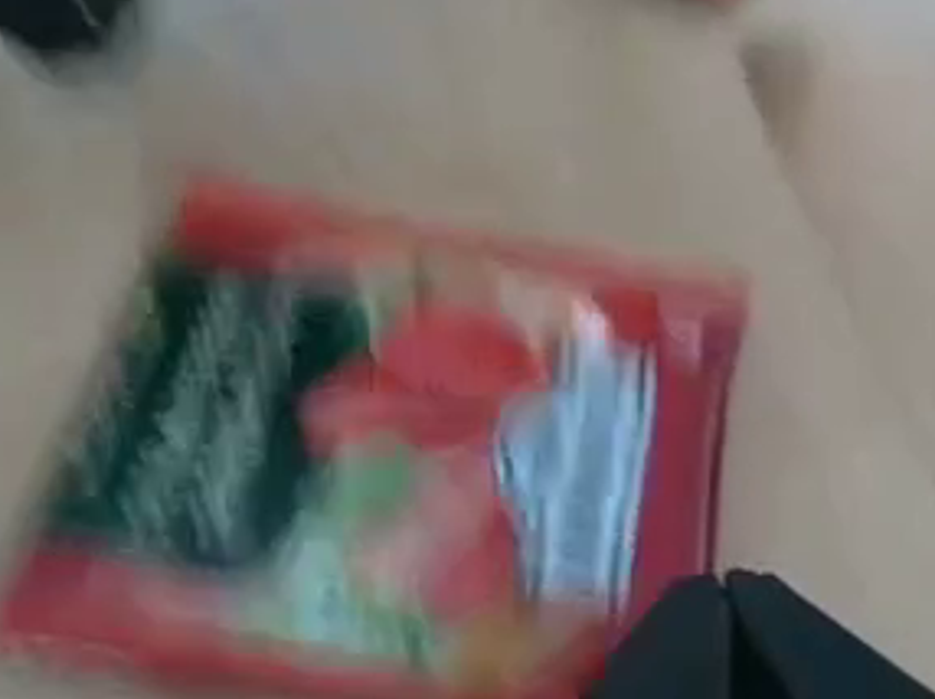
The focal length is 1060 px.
### Set the gripper width for the red strawberry tea sachet @ x=377, y=517: how wide is it? No need to be exact. Answer in a sentence.
That'd be about 78 mm.

### What depth does the camera see the red strawberry tea sachet @ x=377, y=517 at? No need to be exact. Answer in a sentence.
The camera is 124 mm from the red strawberry tea sachet @ x=377, y=517.

